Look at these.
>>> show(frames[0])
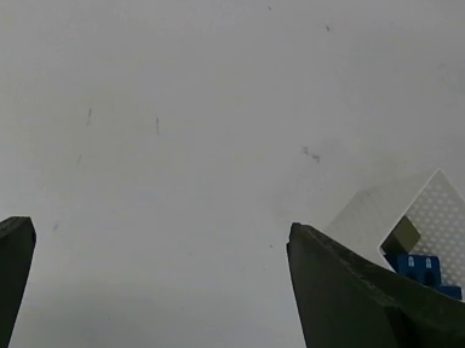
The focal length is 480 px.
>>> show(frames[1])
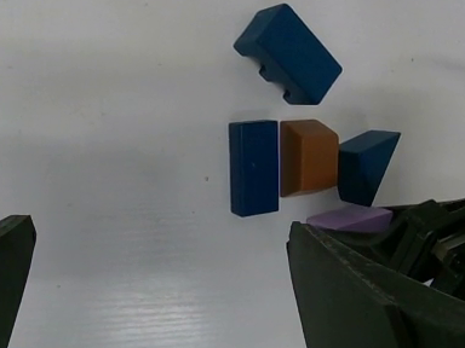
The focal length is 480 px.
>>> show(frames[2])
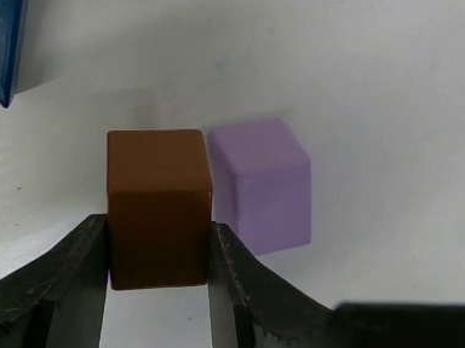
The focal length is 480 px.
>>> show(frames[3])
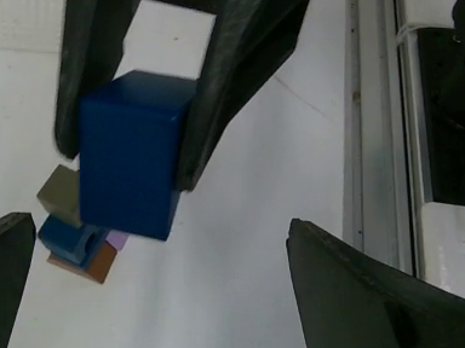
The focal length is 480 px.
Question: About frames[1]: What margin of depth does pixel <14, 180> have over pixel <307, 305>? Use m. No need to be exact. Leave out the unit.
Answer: 0.11

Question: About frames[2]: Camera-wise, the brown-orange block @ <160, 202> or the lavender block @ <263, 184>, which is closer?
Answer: brown-orange block

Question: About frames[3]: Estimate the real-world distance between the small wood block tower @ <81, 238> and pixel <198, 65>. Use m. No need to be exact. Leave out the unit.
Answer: 0.24

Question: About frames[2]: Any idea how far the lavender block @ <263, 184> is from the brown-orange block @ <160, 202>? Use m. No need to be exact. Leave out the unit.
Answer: 0.05

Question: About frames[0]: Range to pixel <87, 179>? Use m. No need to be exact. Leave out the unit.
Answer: 0.40

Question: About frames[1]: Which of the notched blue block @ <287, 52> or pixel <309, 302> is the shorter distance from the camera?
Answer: pixel <309, 302>

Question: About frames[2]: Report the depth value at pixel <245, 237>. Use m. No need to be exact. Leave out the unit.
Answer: 0.17

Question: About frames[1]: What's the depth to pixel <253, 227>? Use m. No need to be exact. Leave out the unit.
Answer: 0.33

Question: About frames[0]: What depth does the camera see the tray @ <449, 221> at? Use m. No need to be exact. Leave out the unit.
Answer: 0.49

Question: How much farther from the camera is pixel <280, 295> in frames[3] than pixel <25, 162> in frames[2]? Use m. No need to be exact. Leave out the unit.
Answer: 0.23

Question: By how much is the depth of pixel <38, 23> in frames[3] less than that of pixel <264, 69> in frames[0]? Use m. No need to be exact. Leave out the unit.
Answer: 0.07

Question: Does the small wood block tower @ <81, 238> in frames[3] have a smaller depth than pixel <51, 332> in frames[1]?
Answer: nope

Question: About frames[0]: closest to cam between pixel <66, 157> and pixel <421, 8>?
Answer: pixel <66, 157>

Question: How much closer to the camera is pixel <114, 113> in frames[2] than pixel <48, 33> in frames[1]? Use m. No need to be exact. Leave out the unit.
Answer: 0.08

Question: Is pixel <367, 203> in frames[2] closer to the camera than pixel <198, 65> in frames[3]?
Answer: yep

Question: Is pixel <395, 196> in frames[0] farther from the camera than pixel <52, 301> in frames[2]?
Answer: yep

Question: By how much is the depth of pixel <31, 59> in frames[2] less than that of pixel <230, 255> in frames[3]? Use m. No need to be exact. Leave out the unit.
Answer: 0.25

